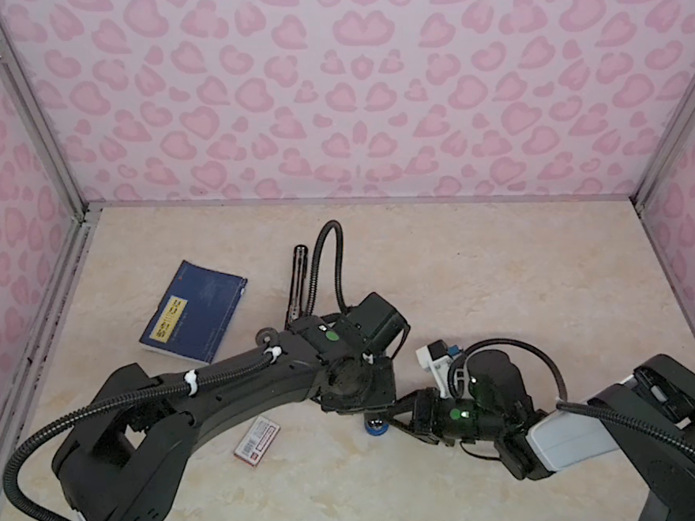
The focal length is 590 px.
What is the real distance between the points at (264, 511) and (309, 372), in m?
0.356
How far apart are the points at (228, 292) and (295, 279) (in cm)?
12.4
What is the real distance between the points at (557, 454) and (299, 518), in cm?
37.2
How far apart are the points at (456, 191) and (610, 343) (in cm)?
42.8
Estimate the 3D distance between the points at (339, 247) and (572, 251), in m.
0.576
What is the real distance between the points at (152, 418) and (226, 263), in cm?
64.3
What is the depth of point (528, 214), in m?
1.219
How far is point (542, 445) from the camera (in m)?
0.693
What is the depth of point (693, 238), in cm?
112.0
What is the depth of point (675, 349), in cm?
102.2
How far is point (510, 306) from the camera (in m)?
1.074
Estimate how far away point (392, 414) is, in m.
0.904
